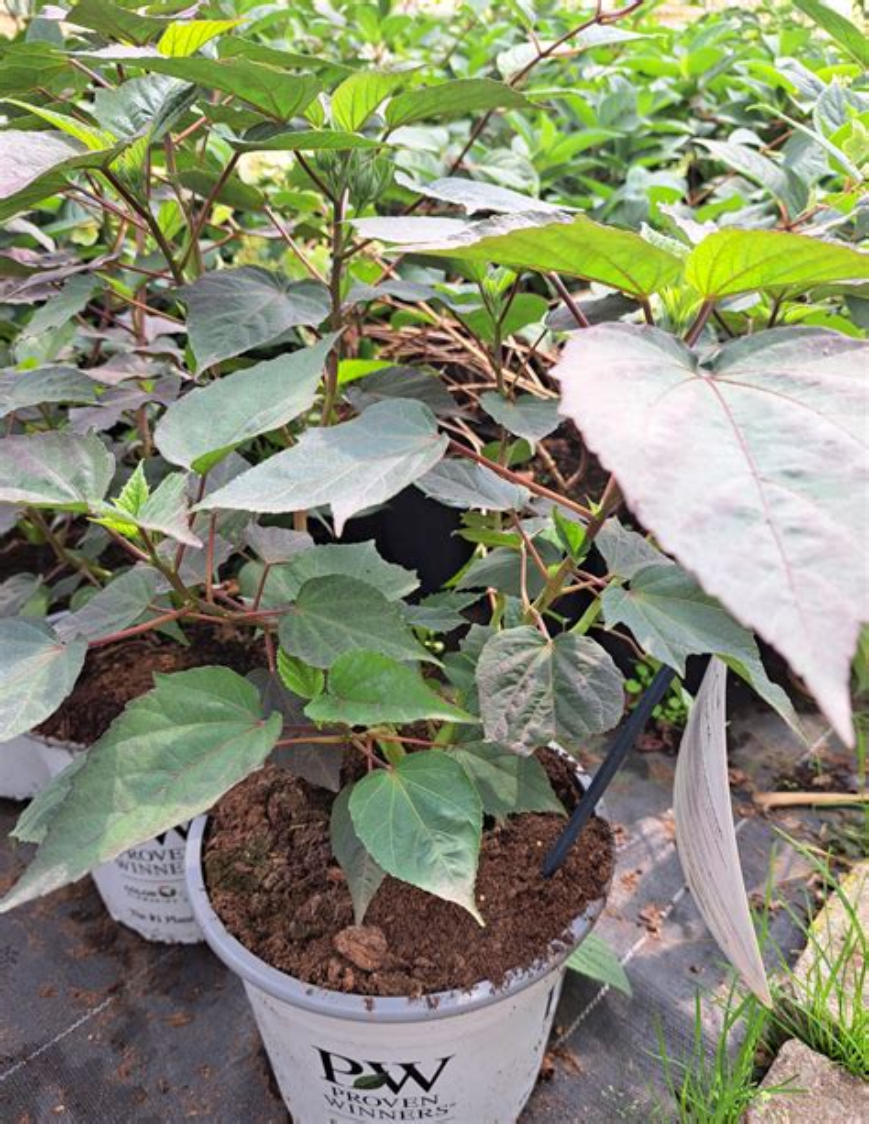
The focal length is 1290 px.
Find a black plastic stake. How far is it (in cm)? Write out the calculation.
Pixel: (607, 769)
Opposite edges: (545, 877), (670, 668)
Apparent size = sqrt((670 - 545)**2 + (877 - 668)**2) = 244 px
Real size ~ 12.3 cm
Depth = focal length * real size / apparent size = 1290 * 12.3 / 244 = 65.0 cm
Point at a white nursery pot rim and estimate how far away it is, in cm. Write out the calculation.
Pixel: (369, 1003)
Opposite edges: (208, 941), (549, 974)
Apparent size = sqrt((549 - 208)**2 + (974 - 941)**2) = 343 px
Real size ~ 17.9 cm
Depth = focal length * real size / apparent size = 1290 * 17.9 / 343 = 67.3 cm
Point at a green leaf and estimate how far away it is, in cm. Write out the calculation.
Pixel: (541, 246)
Opposite edges: (354, 224), (681, 264)
Apparent size = sqrt((681 - 354)**2 + (264 - 224)**2) = 329 px
Real size ~ 13.7 cm
Depth = focal length * real size / apparent size = 1290 * 13.7 / 329 = 53.7 cm
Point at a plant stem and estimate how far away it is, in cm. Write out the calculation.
Pixel: (334, 307)
Opposite edges: (329, 424), (343, 193)
Apparent size = sqrt((343 - 329)**2 + (424 - 193)**2) = 231 px
Real size ~ 13.1 cm
Depth = focal length * real size / apparent size = 1290 * 13.1 / 231 = 73.2 cm
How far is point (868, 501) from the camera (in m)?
0.450
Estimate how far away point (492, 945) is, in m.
0.706
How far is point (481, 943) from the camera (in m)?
0.708
